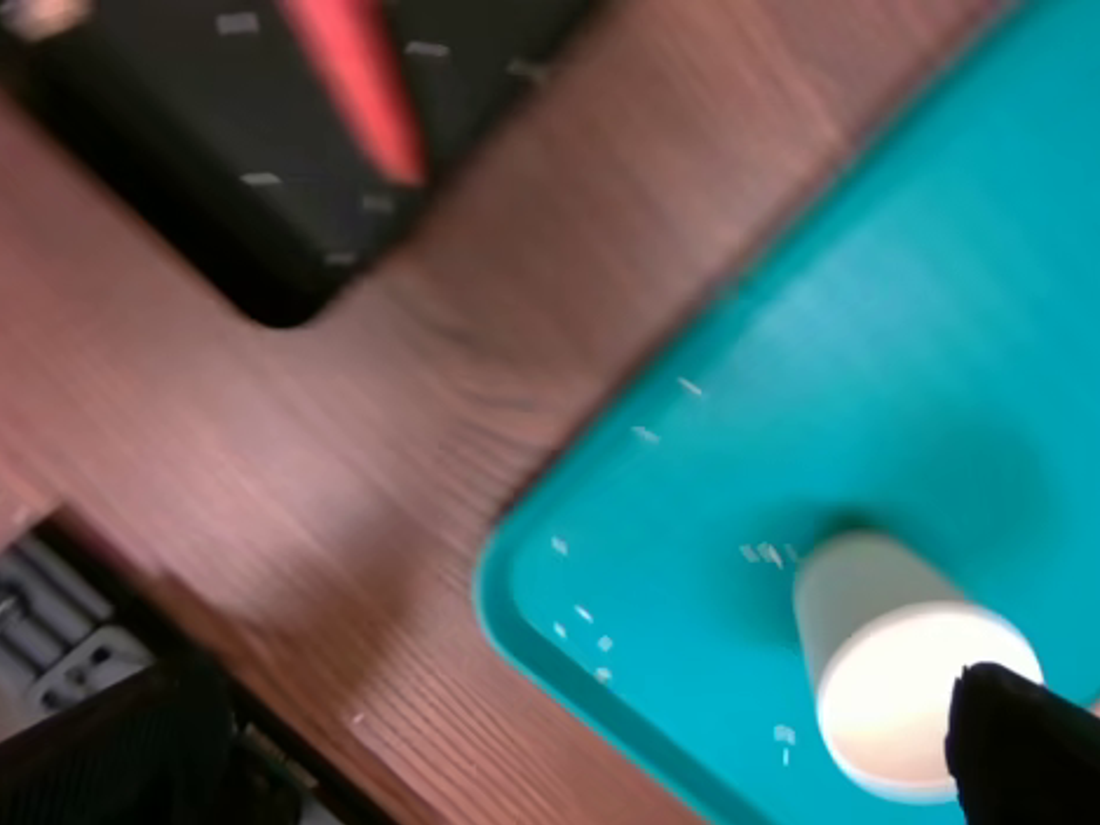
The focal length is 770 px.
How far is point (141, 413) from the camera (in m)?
0.33
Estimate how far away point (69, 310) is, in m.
0.31
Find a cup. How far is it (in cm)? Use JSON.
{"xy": [894, 631], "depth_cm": 25.6}
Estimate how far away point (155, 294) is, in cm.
31.2
